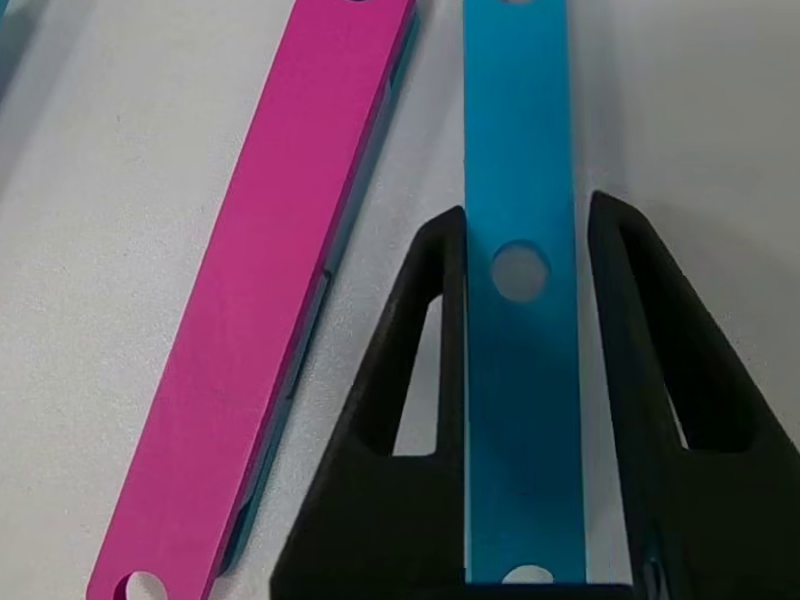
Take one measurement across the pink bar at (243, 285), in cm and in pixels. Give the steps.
Real span ≈ 2.0 cm
Edge pixels: (199, 270), (305, 308)
Span in the image = sqrt((305 - 199)^2 + (308 - 270)^2) = 113 px
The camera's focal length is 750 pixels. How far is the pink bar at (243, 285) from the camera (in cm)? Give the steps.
Depth = focal length * real span / span in the image = 750 * 2.0 / 113 = 13.3 cm
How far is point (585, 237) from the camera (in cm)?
13.2
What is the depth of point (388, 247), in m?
0.136
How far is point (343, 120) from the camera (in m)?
0.128
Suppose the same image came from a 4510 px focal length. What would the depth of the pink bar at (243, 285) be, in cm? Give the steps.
Depth = focal length * real span / span in the image = 4510 * 2.0 / 113 = 79.8 cm
